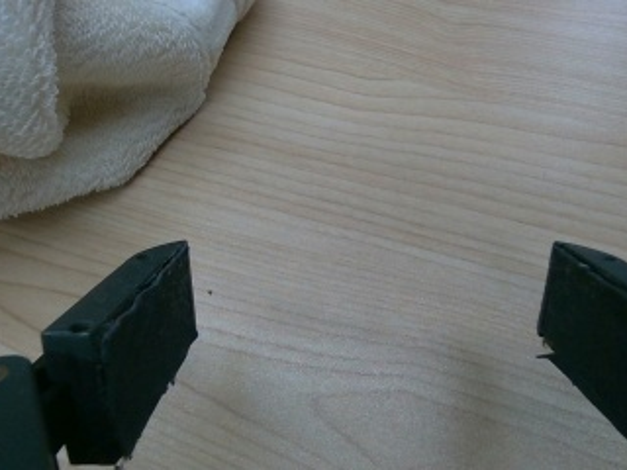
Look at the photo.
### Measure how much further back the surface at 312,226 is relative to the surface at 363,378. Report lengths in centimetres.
2.5cm

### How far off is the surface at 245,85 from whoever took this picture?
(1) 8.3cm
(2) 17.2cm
2

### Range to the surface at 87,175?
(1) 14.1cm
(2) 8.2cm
1

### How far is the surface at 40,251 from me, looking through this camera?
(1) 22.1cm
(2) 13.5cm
2

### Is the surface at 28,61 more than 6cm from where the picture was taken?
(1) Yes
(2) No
1

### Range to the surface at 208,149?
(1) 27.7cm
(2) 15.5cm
2

